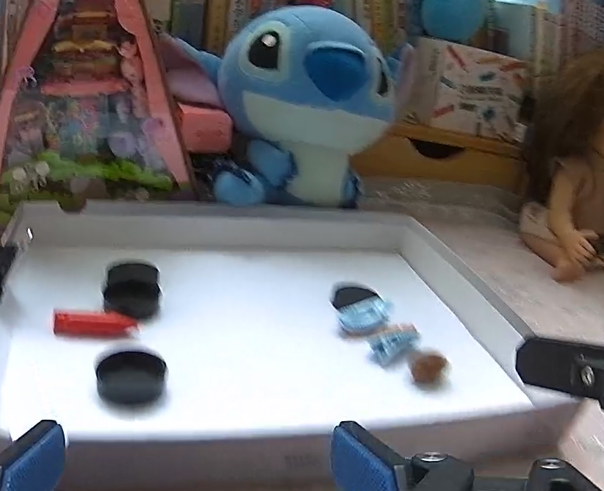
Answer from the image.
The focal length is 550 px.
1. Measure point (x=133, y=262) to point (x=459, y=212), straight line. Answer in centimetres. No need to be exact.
About 36 centimetres apart.
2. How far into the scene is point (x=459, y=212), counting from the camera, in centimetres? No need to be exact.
About 57 centimetres.
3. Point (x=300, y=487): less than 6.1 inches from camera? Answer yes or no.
no
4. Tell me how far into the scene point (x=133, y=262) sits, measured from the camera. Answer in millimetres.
It's about 341 millimetres away.
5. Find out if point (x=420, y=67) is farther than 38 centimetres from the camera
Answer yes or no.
yes
